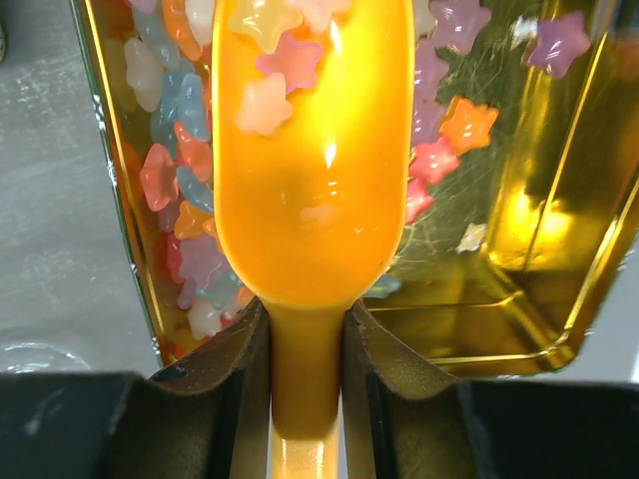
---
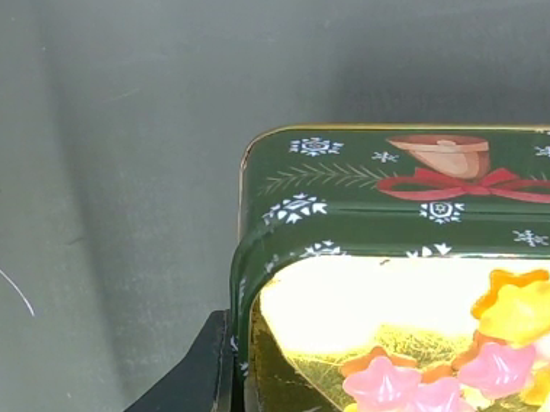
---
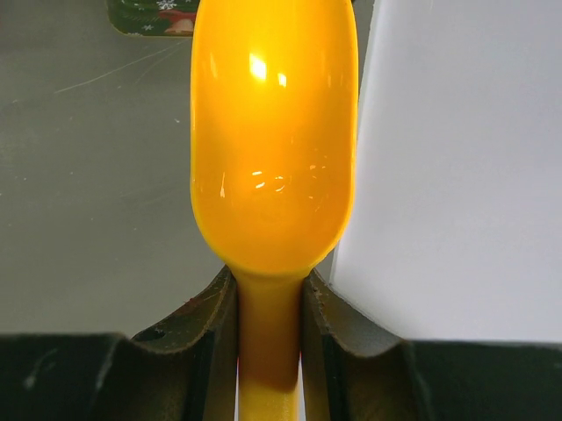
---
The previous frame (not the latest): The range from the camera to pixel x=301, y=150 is 12.4 centimeters.
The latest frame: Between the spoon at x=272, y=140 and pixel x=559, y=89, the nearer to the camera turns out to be the spoon at x=272, y=140.
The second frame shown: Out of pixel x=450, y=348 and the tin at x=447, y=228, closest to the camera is the tin at x=447, y=228.
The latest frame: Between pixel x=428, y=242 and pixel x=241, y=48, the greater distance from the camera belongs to pixel x=428, y=242.
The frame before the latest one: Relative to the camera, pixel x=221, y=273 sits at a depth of 23.3 centimeters.
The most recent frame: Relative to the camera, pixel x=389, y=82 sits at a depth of 56.2 centimeters.
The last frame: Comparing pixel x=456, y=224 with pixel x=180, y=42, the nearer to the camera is pixel x=180, y=42.
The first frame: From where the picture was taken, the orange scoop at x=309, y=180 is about 11.6 centimeters away.
